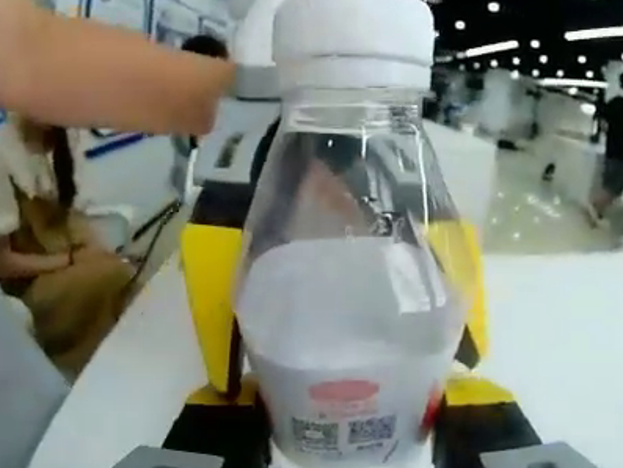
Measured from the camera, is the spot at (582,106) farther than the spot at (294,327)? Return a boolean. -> True
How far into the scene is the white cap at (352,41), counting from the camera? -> 2.0 inches
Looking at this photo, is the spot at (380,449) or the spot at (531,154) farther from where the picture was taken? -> The spot at (531,154)
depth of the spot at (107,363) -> 10.3 inches
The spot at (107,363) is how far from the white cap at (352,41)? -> 13.2 inches
